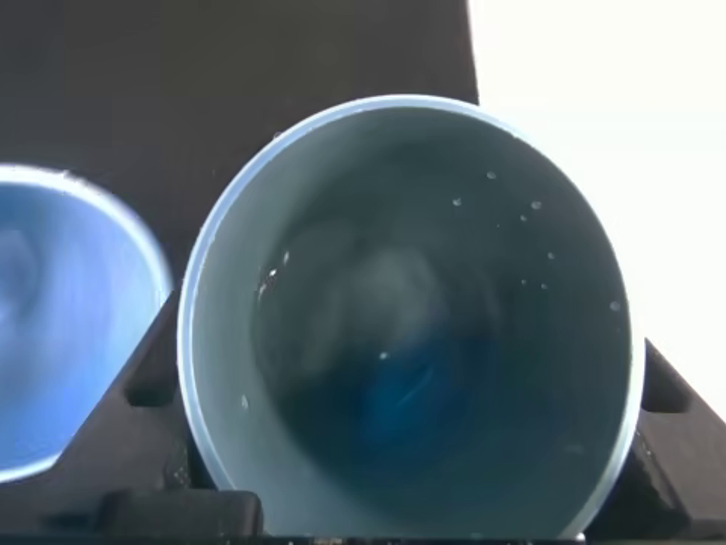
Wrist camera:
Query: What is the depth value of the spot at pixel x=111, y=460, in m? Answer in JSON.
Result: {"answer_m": 0.070}
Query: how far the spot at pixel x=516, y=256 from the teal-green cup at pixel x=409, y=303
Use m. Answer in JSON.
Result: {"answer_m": 0.044}
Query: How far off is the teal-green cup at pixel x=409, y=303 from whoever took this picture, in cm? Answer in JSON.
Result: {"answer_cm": 13.9}
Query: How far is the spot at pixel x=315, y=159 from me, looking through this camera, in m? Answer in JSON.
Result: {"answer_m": 0.087}
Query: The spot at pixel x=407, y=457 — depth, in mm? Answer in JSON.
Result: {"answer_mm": 116}
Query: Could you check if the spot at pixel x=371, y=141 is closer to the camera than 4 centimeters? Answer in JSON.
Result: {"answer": false}
